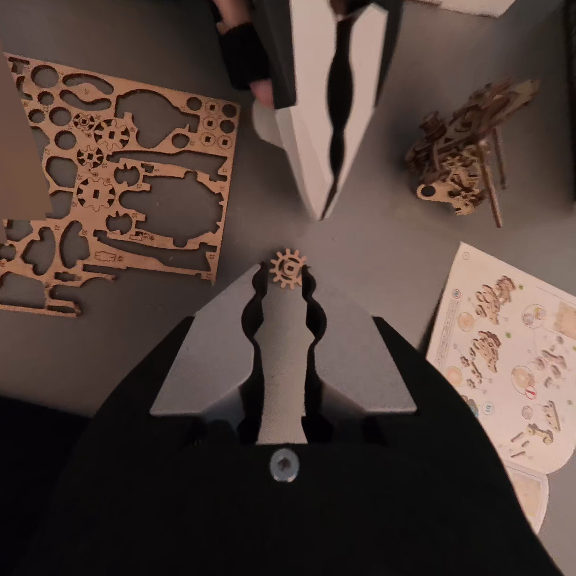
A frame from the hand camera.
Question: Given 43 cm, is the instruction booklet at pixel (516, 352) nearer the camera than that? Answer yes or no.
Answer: Yes.

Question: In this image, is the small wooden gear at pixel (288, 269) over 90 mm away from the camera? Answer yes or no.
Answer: Yes.

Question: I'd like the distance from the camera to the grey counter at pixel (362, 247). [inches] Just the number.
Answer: 7.8

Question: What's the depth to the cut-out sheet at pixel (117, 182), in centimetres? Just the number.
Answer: 17.5

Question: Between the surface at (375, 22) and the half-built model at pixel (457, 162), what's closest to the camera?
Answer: surface at (375, 22)

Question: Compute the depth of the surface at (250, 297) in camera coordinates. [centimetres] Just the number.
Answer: 10.5

